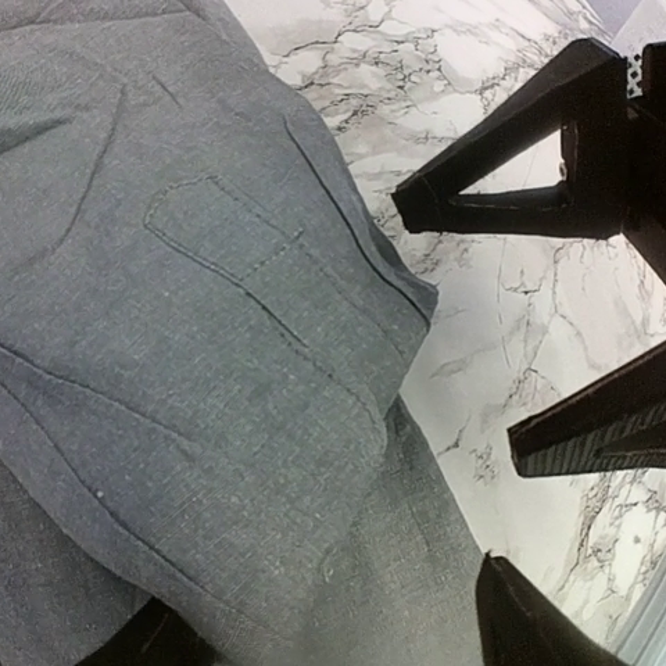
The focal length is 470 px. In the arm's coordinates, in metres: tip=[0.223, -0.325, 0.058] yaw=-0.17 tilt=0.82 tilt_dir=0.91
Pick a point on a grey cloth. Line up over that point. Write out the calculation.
Grey cloth: at (158, 319)
Where the gripper would land: (277, 552)
Error right in the image ~ -0.041 m
Error up in the image ~ 0.057 m
Image right, in the arm's axes = (cos(yaw), sin(yaw)) = (cos(-0.17), sin(-0.17)) = (0.986, -0.169)
Image up, in the arm's axes = (-sin(yaw), cos(yaw)) = (0.169, 0.986)
Move = error right * image right + error up * image up = -0.041 * (0.986, -0.169) + 0.057 * (0.169, 0.986) = (-0.031, 0.063) m
Goal = tip + move = (0.223, -0.325) + (-0.031, 0.063) = (0.192, -0.262) m
Length of the move = sqrt((-0.031)**2 + 0.063**2) = 0.070 m
Lined up to begin with (within 0.02 m)? 0.070 >= 0.02, so no
